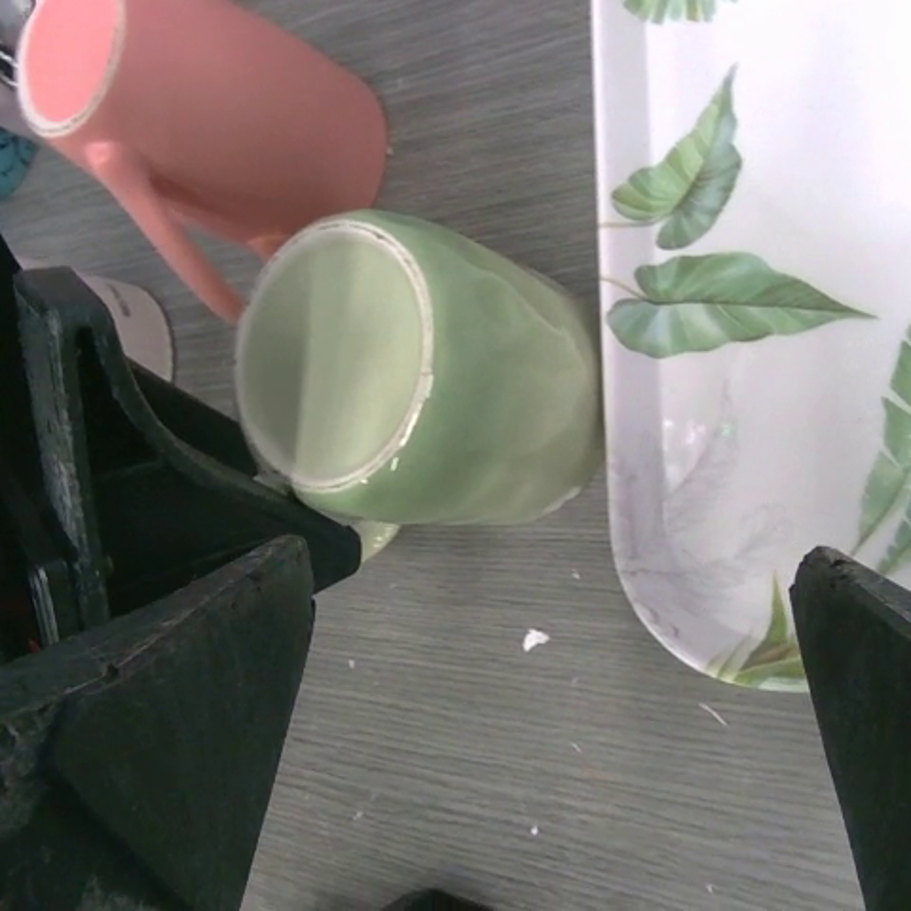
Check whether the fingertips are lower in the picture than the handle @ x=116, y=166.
yes

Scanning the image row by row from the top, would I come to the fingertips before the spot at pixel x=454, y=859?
yes

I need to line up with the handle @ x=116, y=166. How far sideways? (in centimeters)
left 13.9

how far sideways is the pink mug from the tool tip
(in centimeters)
left 11.1

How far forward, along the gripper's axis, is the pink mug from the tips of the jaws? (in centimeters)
17.6

